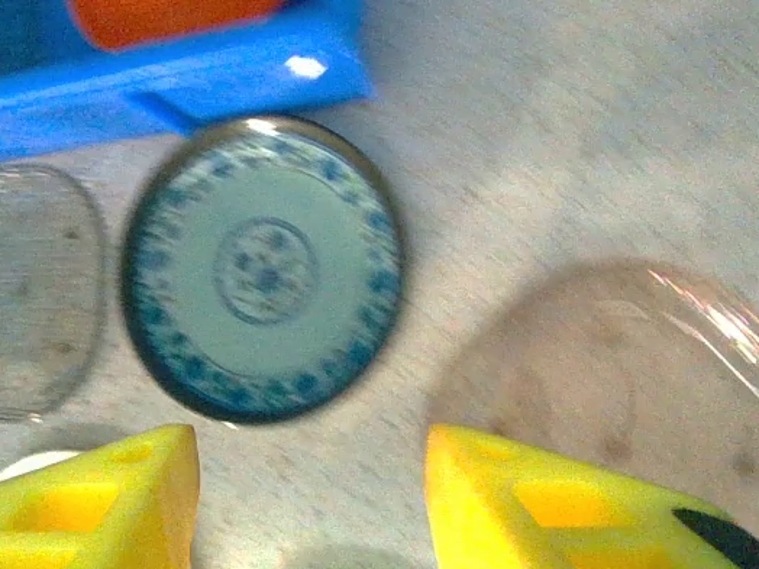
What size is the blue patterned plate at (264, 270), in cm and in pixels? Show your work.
Physical span: about 14.8 cm
Edge pixels: (262, 117), (262, 423)
Span in pixels = 423 - 117 = 306 px
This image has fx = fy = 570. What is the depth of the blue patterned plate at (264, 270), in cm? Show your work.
Depth = focal length * physical span / span in pixels = 570 * 14.8 / 306 = 27.6 cm
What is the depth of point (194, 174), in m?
0.300
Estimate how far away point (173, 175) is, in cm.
29.8
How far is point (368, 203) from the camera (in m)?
0.267
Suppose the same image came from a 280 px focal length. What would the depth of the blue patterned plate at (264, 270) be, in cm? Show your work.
Depth = focal length * physical span / span in pixels = 280 * 14.8 / 306 = 13.5 cm
